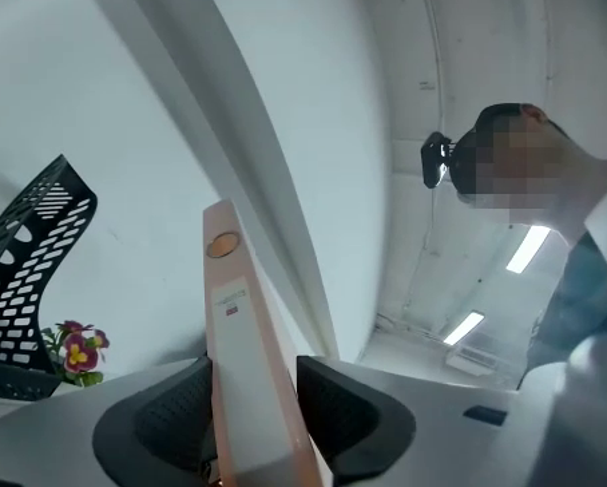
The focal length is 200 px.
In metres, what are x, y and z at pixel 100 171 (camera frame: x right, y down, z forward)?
(-0.406, -0.162, 0.276)

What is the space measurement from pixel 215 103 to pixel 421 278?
3.317 metres

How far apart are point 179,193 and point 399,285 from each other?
11.731ft

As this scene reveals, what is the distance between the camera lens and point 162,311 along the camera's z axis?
0.455 metres

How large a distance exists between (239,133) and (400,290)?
3598 mm

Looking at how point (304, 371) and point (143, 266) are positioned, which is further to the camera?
point (143, 266)

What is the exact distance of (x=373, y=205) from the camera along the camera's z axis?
1.589 meters

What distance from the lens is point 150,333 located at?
0.427 meters

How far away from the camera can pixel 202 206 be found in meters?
0.522

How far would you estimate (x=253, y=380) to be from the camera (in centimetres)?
7.4

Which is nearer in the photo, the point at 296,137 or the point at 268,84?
the point at 268,84

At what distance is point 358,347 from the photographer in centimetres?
328.2

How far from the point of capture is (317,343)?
170.9 cm

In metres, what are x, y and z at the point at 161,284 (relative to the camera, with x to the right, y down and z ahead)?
(-0.377, 0.108, 0.445)

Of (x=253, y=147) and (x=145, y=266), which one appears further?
(x=253, y=147)

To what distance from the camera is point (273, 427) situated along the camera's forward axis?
0.061 metres

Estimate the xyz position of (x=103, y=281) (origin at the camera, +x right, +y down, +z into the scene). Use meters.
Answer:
(-0.443, 0.082, 0.309)

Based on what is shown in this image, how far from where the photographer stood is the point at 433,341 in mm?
3703

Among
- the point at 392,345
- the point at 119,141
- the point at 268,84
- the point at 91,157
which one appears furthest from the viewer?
the point at 392,345

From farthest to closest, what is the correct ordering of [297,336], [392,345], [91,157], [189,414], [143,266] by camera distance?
[392,345], [297,336], [143,266], [91,157], [189,414]

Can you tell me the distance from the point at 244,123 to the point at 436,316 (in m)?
4.094

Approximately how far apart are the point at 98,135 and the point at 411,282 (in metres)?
3.676

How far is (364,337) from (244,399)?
3965 millimetres
